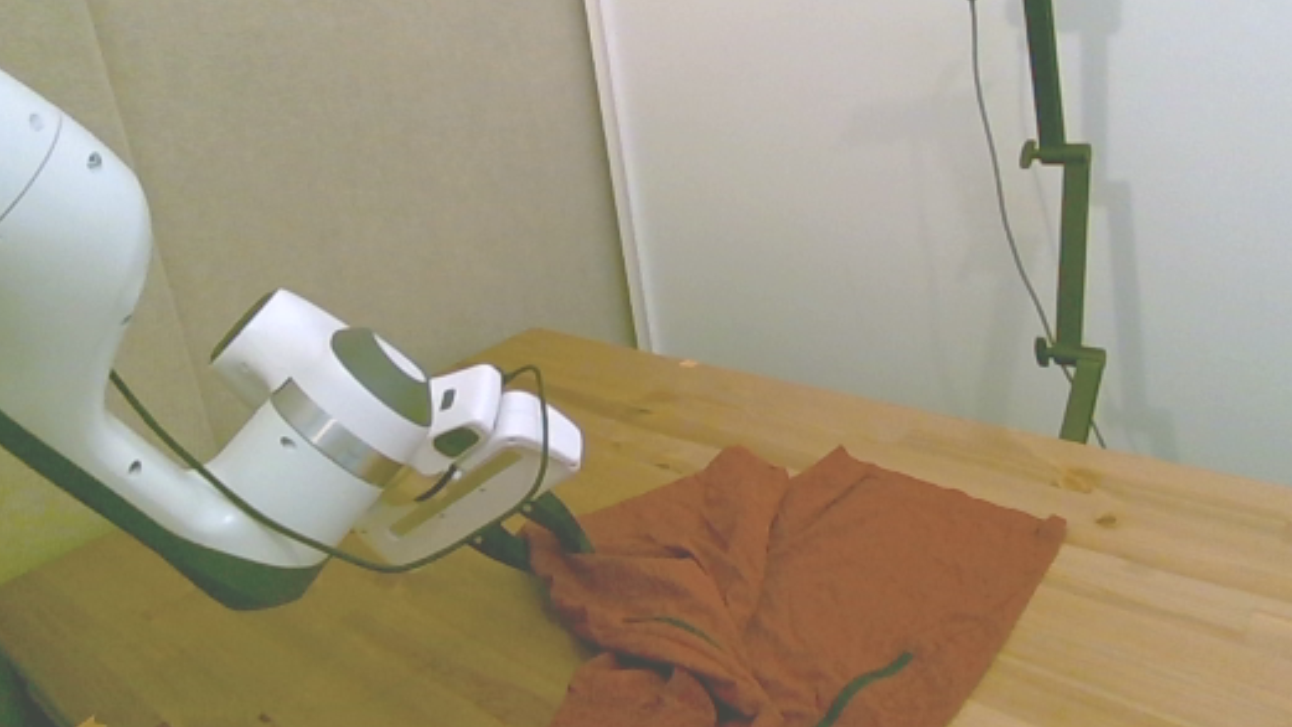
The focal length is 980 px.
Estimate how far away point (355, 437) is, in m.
0.60
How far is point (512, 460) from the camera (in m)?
0.75
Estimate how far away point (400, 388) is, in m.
0.62
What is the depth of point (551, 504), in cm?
79.3
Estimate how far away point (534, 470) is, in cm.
74.9
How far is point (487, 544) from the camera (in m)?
0.80
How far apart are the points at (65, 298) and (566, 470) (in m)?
0.39
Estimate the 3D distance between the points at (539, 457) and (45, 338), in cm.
36.0
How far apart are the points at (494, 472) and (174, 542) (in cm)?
24.2
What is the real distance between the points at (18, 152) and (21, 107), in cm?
2.4
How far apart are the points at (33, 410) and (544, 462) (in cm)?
35.1
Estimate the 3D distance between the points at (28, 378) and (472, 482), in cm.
34.7
